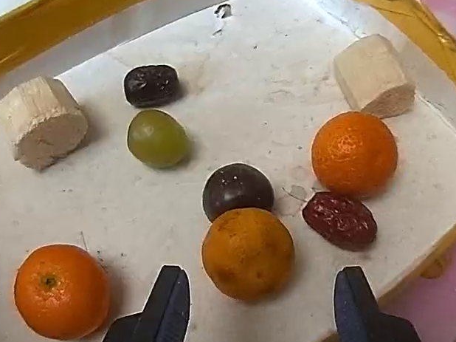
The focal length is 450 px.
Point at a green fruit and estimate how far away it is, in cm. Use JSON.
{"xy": [156, 139], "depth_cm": 18.5}
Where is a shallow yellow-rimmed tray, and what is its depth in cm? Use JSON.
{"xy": [254, 69], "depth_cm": 23.0}
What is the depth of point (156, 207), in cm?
18.6
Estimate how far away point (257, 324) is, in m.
0.160
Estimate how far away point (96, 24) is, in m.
0.218
